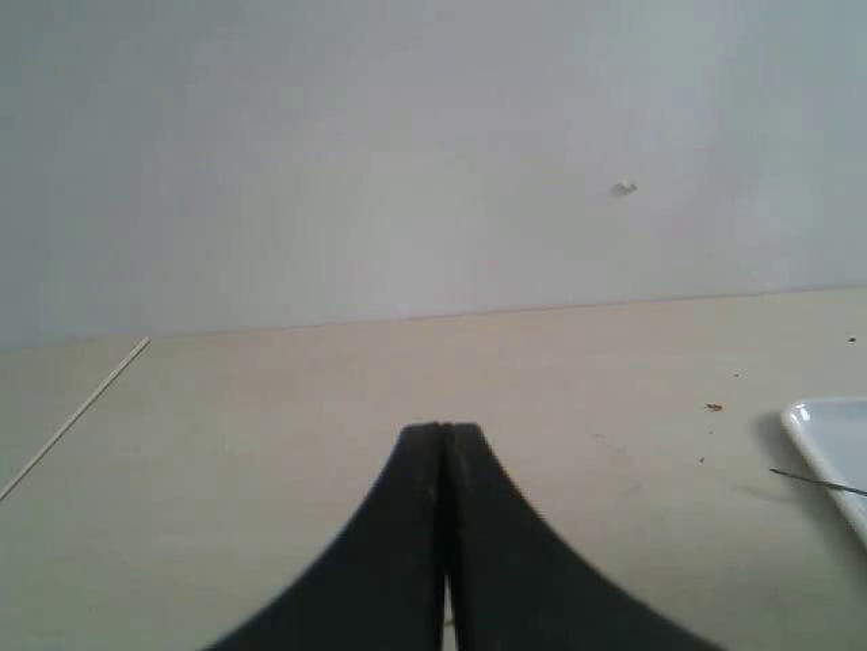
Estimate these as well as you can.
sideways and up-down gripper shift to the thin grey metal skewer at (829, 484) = right 9.6 inches / down 7.2 inches
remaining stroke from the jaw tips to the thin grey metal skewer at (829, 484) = 9.7 inches
